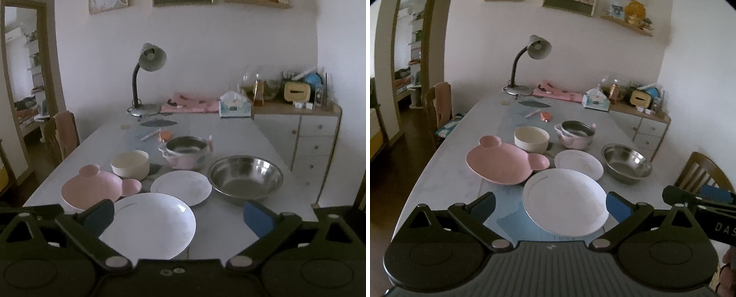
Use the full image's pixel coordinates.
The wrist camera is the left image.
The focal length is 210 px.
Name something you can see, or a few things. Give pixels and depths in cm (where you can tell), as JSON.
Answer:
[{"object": "steel insert", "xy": [185, 149]}, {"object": "cream bowl", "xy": [130, 164]}, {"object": "large white plate", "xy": [150, 223], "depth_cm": 43.9}, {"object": "steel bowl", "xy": [246, 178], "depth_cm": 56.5}, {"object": "pink bear-shaped plate", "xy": [94, 186], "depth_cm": 55.9}, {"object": "drawer cabinet", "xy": [305, 135], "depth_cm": 109.2}]

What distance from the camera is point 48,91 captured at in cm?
249.5

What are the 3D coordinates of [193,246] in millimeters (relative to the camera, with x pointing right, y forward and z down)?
(21, 377, 191)

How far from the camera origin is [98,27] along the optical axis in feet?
3.848

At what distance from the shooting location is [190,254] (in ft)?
1.182

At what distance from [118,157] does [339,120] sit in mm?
1254

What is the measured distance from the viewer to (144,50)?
0.950 metres

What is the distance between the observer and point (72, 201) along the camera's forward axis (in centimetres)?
48.8

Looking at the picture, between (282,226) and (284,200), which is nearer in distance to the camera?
(282,226)

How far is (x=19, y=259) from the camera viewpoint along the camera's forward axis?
0.044 m

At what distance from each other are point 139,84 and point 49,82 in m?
2.005

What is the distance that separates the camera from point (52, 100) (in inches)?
101.15

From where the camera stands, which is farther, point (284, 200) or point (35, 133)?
point (35, 133)

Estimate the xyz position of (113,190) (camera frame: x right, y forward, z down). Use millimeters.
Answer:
(-186, 540, 113)

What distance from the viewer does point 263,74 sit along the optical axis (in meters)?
1.087

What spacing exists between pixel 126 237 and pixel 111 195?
0.160 m

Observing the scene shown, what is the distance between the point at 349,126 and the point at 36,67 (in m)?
3.792

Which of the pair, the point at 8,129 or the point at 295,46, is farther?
the point at 8,129
